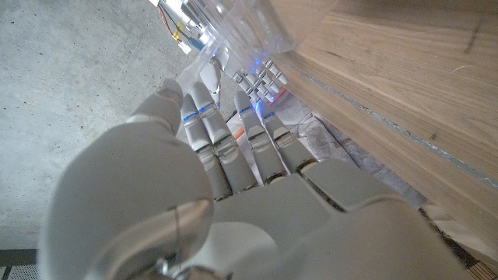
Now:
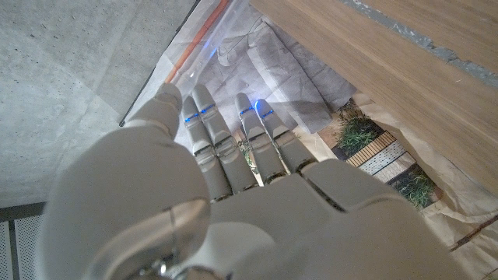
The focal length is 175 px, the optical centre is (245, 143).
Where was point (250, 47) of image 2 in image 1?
[301, 136]
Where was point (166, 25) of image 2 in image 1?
[226, 109]
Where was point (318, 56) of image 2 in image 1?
[375, 157]
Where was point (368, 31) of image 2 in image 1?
[446, 167]
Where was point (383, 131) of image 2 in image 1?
[475, 260]
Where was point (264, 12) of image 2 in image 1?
[316, 110]
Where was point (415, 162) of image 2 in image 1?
out of view
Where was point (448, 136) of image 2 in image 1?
out of view
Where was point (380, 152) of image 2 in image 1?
out of view
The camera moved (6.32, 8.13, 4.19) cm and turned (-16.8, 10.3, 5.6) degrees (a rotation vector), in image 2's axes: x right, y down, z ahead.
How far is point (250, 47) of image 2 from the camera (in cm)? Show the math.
In image 1: (301, 136)
Lens distortion: small, but non-square pixels can throw off triangulation
Depth: about 64.2 cm
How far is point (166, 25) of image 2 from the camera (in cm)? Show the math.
In image 1: (226, 109)
Lens distortion: small, but non-square pixels can throw off triangulation
Depth: about 82.2 cm
